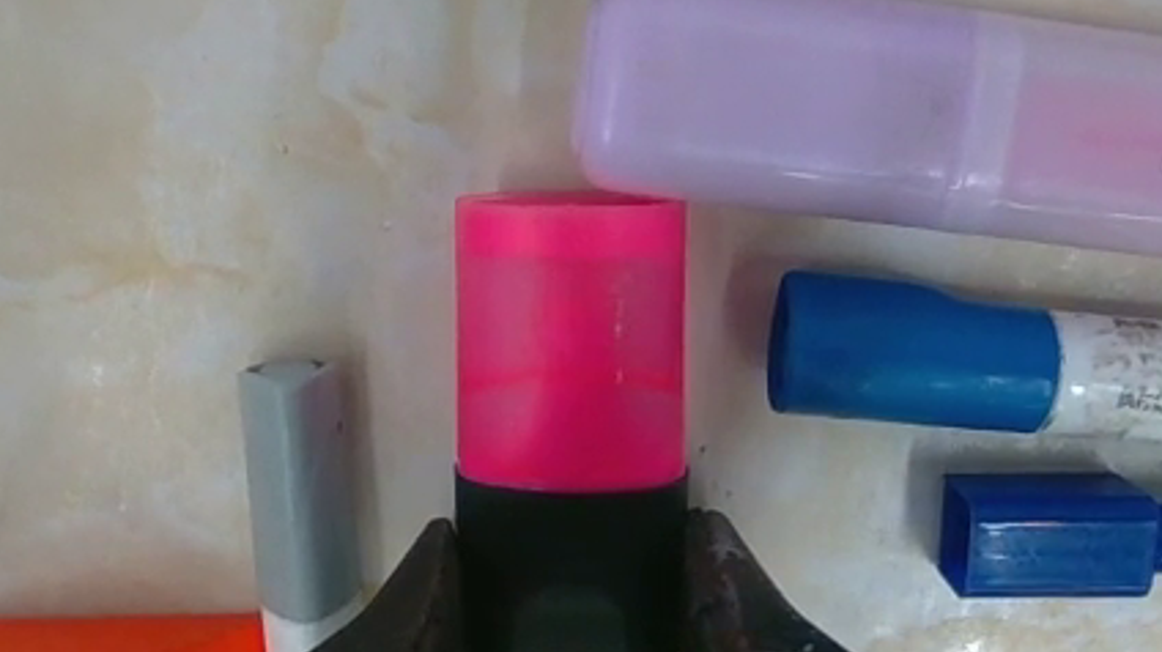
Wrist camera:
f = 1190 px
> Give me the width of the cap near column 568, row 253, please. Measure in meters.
About 0.025 m.
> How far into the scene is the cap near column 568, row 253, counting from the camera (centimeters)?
About 12.7 cm.
